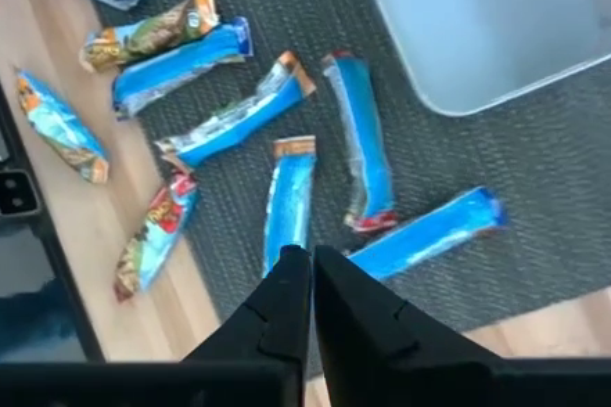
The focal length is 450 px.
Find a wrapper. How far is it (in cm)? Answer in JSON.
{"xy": [286, 86], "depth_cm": 33.2}
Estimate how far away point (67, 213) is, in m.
0.42
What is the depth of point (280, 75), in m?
0.33
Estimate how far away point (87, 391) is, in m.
0.03
